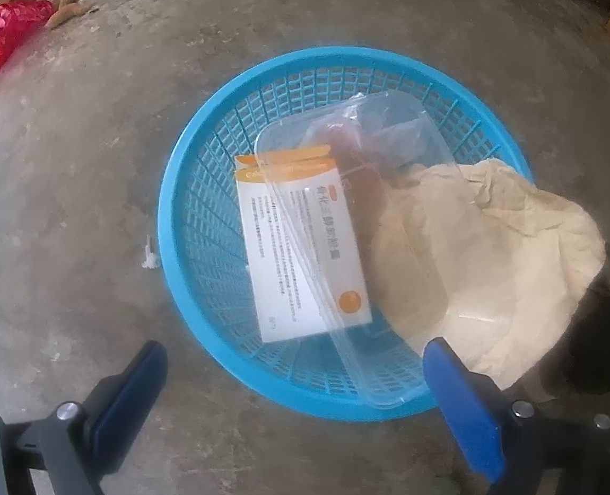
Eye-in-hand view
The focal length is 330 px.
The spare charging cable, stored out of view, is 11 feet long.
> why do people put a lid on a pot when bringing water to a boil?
The lid traps heat and steam, so the water boils faster.
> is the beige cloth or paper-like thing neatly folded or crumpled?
It's crumpled.
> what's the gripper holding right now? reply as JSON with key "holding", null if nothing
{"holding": null}
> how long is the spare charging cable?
The spare charging cable is 11 feet long.
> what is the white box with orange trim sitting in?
It's sitting in a blue plastic basket.
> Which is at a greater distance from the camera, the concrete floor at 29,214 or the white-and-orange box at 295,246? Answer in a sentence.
The concrete floor is deeper.
